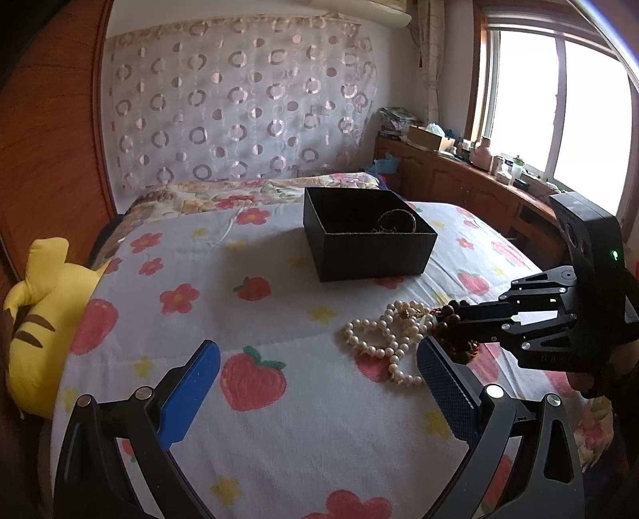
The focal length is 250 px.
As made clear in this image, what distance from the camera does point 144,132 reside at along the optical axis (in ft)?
4.29

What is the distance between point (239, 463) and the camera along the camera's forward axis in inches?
4.25

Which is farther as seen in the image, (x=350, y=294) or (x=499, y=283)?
(x=499, y=283)

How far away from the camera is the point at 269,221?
0.34 metres

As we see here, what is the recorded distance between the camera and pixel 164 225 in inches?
12.85

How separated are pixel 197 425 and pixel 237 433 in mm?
27

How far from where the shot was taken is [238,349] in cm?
17.6

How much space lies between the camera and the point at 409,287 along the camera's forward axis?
0.822 ft

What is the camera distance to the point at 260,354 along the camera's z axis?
0.577 ft

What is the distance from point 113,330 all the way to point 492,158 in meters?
1.91

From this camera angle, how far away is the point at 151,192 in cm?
98.7

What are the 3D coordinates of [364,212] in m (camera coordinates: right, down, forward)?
(0.063, -0.081, 0.330)

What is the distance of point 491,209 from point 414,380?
1410 mm

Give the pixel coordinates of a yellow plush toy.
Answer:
(39, 316)

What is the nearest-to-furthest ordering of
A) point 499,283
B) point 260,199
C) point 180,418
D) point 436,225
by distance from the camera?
1. point 180,418
2. point 499,283
3. point 436,225
4. point 260,199

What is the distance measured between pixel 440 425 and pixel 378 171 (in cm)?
187.3

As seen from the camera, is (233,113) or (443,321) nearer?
(443,321)

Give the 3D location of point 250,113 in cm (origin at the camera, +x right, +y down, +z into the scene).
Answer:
(-53.5, -122.7, 156.5)
